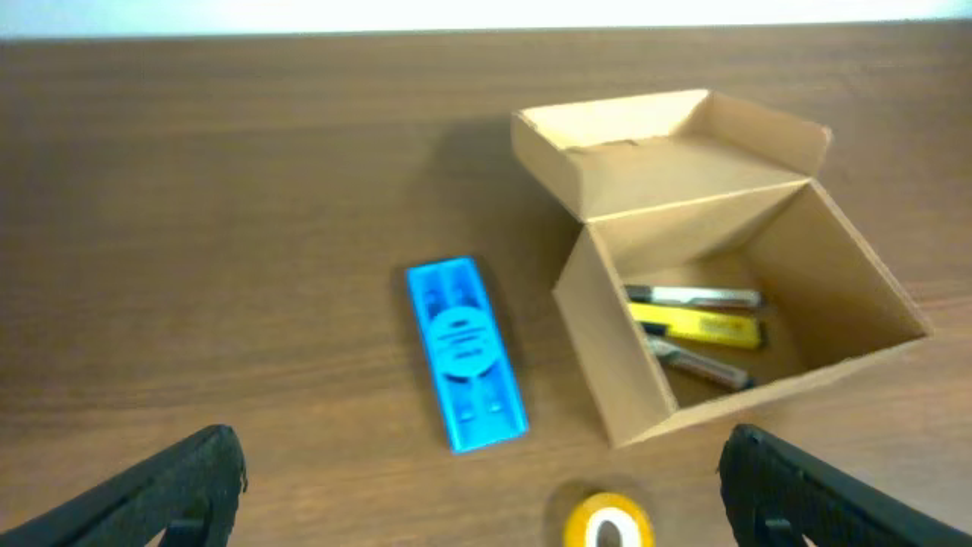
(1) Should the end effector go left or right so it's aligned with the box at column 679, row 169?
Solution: right
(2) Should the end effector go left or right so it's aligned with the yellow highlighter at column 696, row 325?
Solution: right
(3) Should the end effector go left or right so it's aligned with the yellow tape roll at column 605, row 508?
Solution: right
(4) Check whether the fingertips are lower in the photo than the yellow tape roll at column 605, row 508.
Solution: no
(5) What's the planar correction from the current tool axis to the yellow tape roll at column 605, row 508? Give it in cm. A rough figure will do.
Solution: 8 centimeters right; 21 centimeters down
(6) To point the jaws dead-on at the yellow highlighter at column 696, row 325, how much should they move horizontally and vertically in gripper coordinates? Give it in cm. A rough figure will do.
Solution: 17 centimeters right; 14 centimeters down
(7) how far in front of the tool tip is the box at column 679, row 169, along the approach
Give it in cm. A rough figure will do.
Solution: 32 centimeters
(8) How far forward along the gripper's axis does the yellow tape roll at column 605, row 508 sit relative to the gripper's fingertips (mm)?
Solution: 151 millimeters
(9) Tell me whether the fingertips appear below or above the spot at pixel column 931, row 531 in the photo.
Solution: above
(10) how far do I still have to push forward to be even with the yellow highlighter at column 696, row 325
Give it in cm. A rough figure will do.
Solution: 27 centimeters
